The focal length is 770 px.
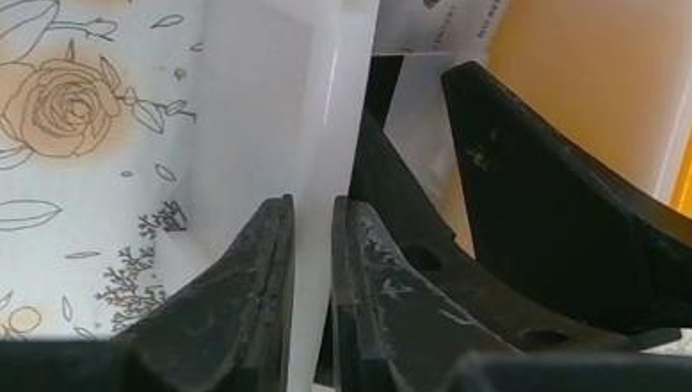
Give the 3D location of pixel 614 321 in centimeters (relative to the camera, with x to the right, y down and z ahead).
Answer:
(6.7, 3.1, 19.6)

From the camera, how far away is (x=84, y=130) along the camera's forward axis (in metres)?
0.197

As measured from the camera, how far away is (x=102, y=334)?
8.93 inches

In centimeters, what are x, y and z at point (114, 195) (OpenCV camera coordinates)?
(-6.4, -0.1, 21.0)

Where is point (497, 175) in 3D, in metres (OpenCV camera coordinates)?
(0.043, -0.006, 0.221)

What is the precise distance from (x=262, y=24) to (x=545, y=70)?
100mm

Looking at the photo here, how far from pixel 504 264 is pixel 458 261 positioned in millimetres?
75

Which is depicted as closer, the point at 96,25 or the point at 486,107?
the point at 96,25

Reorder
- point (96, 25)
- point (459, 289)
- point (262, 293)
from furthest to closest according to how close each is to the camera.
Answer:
point (96, 25)
point (459, 289)
point (262, 293)

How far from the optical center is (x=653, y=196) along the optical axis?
20.6cm

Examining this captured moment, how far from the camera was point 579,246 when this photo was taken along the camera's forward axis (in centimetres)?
20.0

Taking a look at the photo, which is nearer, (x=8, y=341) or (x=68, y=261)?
(x=8, y=341)

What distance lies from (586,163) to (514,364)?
0.176 metres

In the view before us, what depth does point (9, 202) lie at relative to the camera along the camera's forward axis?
0.640 ft

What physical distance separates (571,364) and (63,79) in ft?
0.586

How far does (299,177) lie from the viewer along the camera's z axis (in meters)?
0.145

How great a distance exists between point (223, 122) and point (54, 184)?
1.86 inches

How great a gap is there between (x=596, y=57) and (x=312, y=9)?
0.112 meters

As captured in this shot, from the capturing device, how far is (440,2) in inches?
8.78

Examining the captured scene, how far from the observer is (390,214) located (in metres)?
0.160

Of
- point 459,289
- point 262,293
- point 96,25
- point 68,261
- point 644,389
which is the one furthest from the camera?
point 68,261

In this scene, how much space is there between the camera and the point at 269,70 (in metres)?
0.174
